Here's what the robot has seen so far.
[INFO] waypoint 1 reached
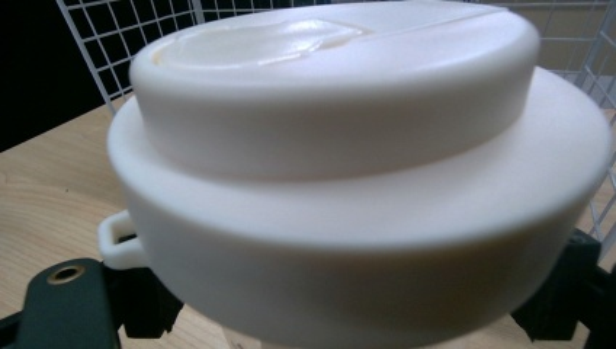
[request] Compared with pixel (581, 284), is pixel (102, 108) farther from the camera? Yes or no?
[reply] Yes
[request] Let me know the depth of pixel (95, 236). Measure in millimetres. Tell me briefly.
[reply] Estimated at 278 mm.
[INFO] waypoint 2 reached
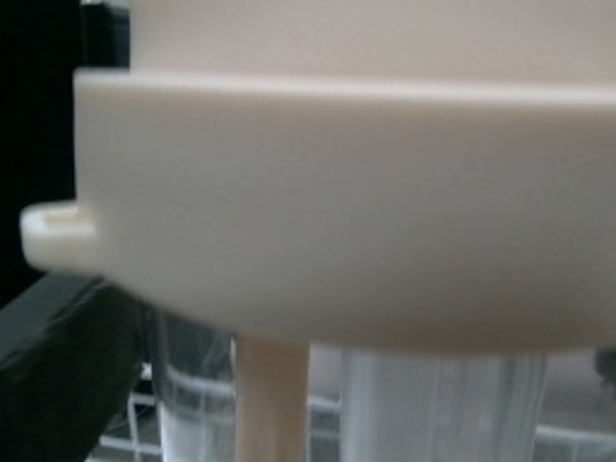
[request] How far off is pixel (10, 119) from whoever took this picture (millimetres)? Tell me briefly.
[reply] Approximately 1251 mm.
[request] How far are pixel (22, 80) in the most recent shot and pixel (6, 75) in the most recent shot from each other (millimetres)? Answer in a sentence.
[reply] They're about 34 mm apart.
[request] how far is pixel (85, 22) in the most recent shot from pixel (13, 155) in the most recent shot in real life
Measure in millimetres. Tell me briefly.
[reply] About 366 mm apart.
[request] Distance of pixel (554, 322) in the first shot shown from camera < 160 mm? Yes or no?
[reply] Yes
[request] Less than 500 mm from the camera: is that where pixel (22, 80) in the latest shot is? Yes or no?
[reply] No
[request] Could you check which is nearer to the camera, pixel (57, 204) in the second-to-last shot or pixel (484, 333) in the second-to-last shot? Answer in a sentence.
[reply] I'd say pixel (484, 333) in the second-to-last shot.
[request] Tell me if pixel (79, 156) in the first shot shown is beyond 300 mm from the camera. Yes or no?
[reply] Yes
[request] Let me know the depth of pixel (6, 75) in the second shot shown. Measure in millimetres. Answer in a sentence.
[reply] It's 1237 mm away.
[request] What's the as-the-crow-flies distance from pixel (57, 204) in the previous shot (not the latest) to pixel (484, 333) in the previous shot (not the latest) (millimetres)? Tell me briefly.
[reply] Roughly 390 mm.
